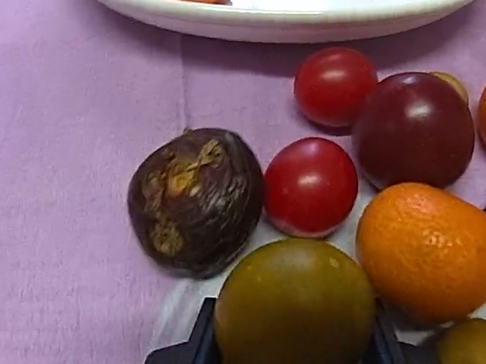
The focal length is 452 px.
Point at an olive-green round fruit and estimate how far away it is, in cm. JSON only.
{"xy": [293, 316], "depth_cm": 9.4}
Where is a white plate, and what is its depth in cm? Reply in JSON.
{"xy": [275, 14], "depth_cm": 15.2}
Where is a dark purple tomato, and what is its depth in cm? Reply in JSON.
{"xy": [414, 128], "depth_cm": 13.2}
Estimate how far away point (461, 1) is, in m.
0.170
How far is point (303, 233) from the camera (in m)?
0.132
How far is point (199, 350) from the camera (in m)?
0.096
